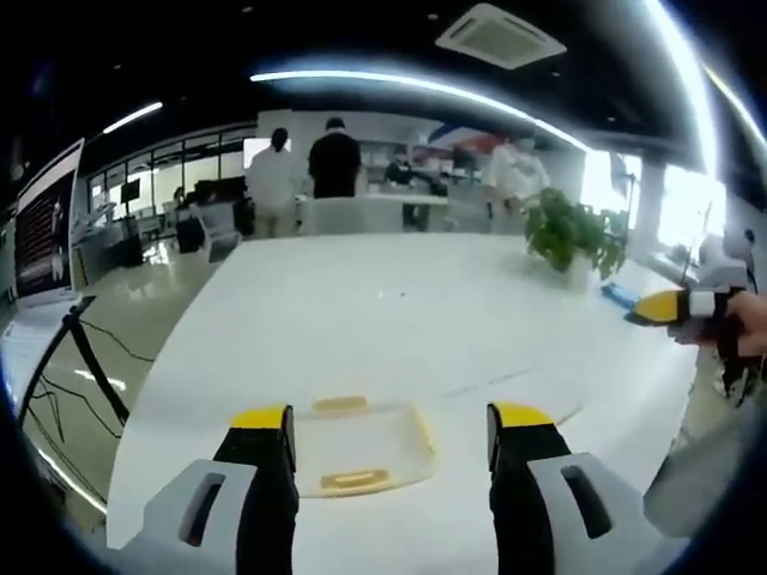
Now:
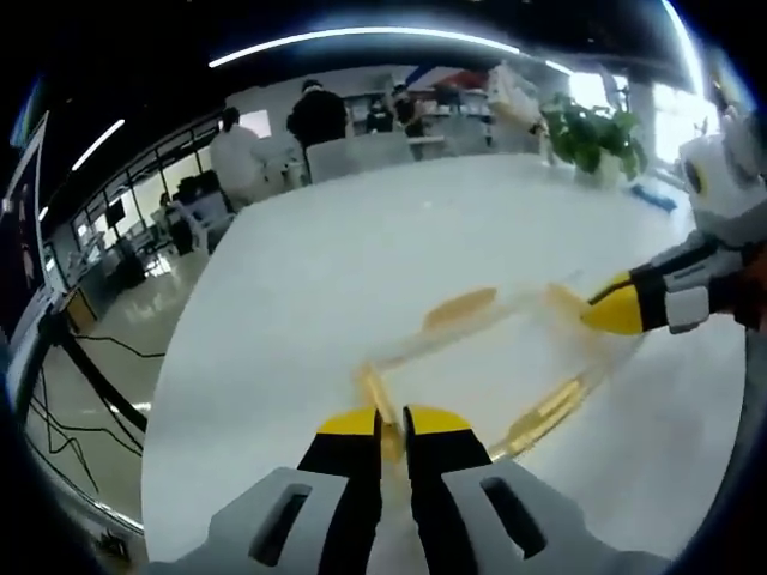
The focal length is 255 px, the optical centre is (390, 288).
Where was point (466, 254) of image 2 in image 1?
[382, 351]
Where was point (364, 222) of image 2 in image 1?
[325, 297]
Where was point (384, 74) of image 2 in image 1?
[409, 126]
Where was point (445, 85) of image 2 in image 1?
[463, 148]
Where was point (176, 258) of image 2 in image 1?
[176, 254]
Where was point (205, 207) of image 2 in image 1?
[215, 215]
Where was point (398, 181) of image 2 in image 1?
[376, 255]
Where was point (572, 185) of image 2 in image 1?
[541, 281]
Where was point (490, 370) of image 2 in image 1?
[347, 443]
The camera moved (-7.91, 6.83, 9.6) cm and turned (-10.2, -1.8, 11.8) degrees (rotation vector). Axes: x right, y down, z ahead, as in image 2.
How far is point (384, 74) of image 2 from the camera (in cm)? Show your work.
Same point in image 1: (409, 126)
Lens distortion: too large to triangulate
Estimated depth: about 292.7 cm
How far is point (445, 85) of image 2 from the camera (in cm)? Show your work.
Same point in image 1: (463, 148)
Lens distortion: too large to triangulate
Estimated depth: about 307.7 cm
